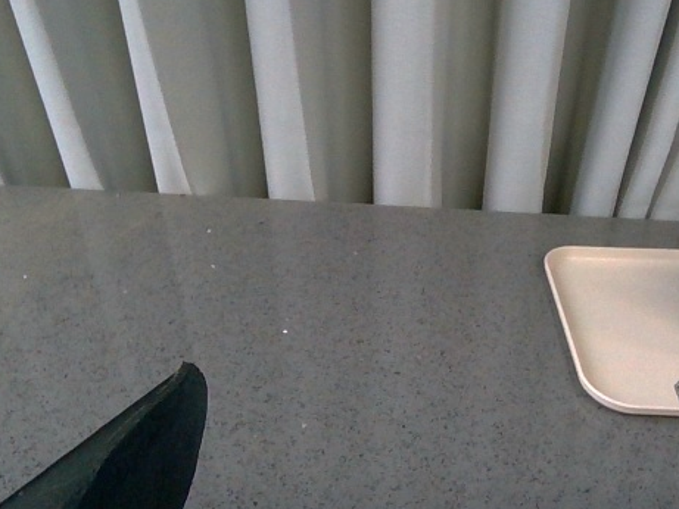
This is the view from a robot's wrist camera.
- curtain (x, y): (x=360, y=36)
